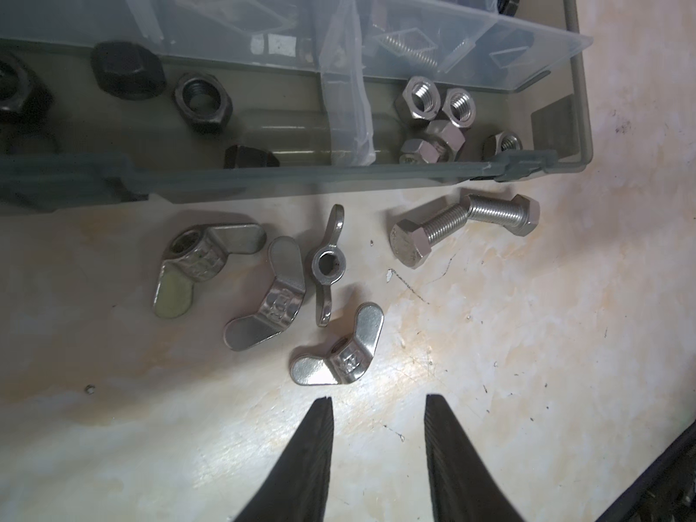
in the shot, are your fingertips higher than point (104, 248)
No.
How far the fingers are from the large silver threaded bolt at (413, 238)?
86 millimeters.
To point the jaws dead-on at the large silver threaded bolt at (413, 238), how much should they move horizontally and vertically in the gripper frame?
Right 22 millimeters, up 25 millimeters.
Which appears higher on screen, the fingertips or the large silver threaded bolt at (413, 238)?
The large silver threaded bolt at (413, 238).
